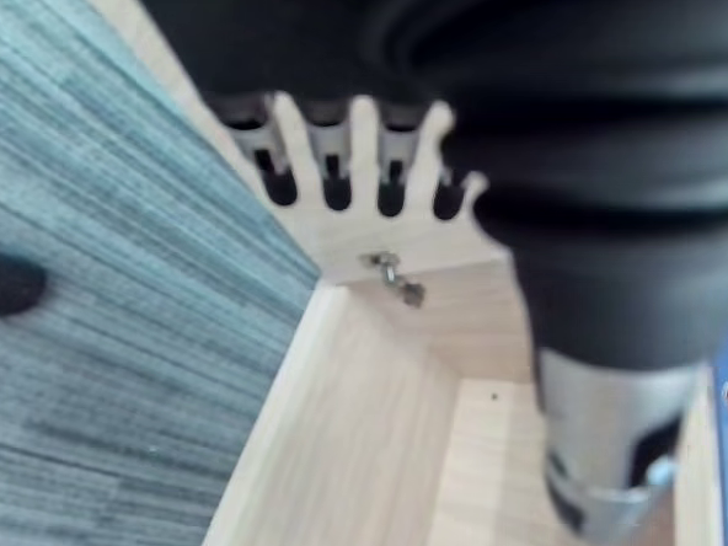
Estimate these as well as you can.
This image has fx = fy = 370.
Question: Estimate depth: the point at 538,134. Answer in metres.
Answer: about 0.045 m

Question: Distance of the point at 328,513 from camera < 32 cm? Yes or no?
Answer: no

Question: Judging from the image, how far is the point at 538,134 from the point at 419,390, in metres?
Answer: about 0.619 m

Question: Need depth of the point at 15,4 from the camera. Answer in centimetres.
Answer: about 36.5 cm

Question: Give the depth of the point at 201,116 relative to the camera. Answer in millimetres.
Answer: about 405 mm

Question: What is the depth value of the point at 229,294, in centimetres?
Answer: about 48.7 cm

